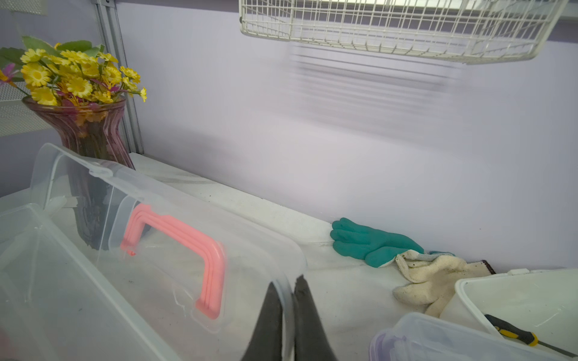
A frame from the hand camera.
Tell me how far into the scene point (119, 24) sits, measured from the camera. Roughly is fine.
20 in
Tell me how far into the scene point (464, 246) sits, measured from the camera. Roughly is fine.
16 in
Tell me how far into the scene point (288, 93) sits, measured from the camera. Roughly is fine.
16 in
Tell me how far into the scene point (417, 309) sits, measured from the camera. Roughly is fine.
13 in
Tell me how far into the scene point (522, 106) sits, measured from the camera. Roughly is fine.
12 in
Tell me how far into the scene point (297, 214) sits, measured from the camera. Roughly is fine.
19 in
